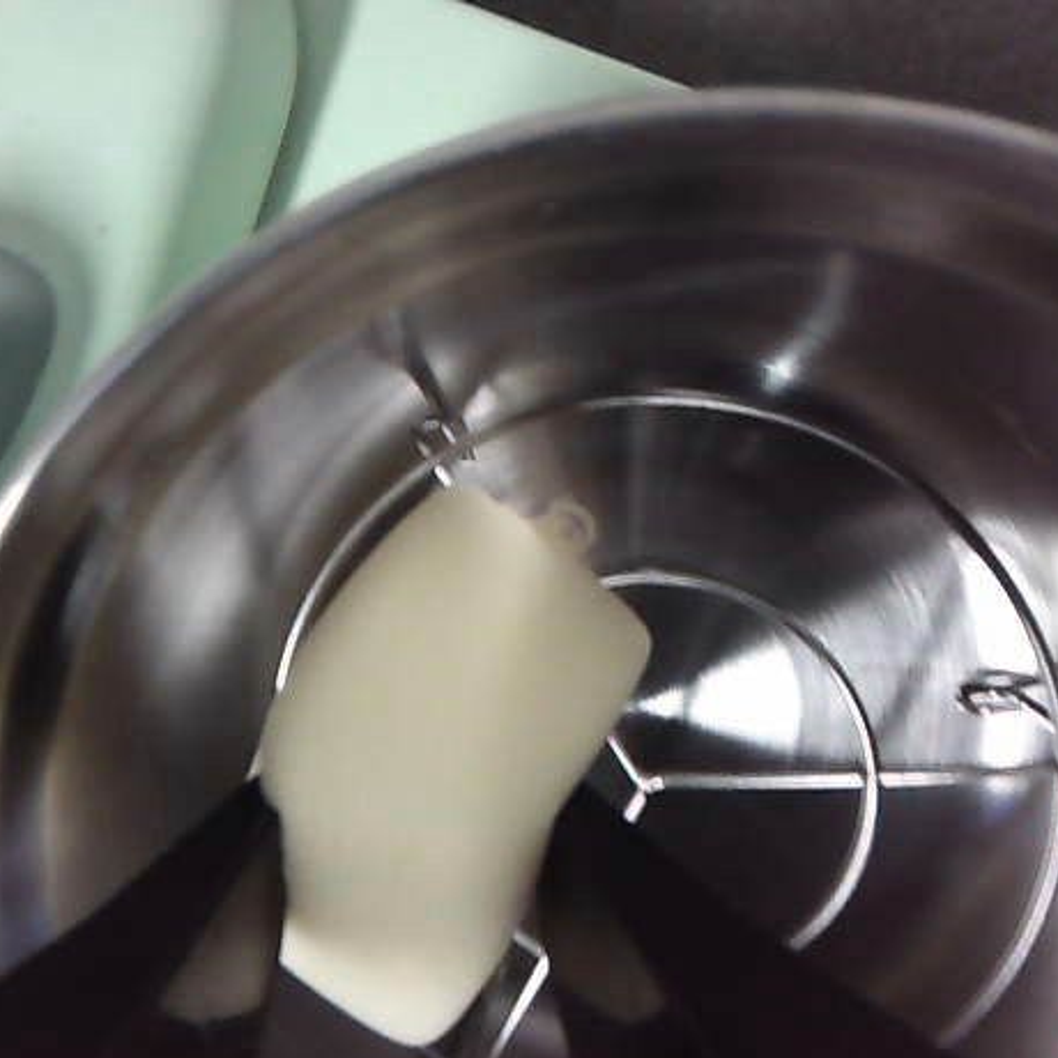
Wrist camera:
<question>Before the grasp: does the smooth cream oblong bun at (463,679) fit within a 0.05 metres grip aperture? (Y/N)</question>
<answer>Y</answer>
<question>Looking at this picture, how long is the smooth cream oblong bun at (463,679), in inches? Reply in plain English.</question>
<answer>The estimate for the length of the smooth cream oblong bun at (463,679) is 2.2 inches.</answer>
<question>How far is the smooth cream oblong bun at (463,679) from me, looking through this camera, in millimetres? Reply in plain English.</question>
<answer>The z-distance from the camera to the smooth cream oblong bun at (463,679) is 104 millimetres.</answer>
